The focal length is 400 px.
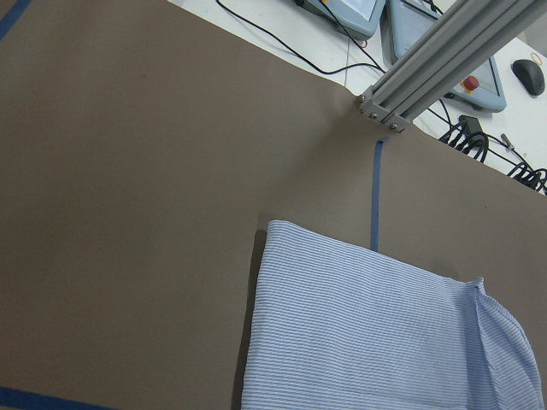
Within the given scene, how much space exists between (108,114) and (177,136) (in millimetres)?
61

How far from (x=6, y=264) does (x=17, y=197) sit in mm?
50

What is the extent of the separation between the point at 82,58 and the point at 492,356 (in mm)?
507

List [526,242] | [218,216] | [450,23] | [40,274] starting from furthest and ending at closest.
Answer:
[526,242] > [450,23] > [218,216] > [40,274]

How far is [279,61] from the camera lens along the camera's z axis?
48.0 centimetres

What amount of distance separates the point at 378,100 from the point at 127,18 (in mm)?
291

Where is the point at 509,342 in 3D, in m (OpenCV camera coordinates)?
(0.257, 0.147, 0.431)

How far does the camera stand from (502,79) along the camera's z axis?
98.0cm

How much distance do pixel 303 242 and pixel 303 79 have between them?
217 millimetres

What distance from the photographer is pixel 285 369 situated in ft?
1.049

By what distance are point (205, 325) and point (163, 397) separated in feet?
0.190

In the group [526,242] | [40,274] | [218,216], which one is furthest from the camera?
[526,242]

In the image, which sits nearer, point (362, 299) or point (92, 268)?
point (92, 268)

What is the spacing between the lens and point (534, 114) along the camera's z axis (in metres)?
0.973

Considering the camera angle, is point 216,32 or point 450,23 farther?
point 216,32

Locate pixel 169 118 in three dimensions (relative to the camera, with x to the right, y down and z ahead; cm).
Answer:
(-9.9, -8.4, 37.6)

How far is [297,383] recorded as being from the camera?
31.9 centimetres

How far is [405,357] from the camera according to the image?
37.6 cm

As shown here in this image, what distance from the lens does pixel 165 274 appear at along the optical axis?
314 mm

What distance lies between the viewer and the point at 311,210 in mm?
406

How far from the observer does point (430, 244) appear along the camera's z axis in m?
0.463

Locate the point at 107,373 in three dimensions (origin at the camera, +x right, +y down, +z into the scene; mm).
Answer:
(-113, 113, 268)

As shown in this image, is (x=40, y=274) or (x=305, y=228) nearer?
(x=40, y=274)
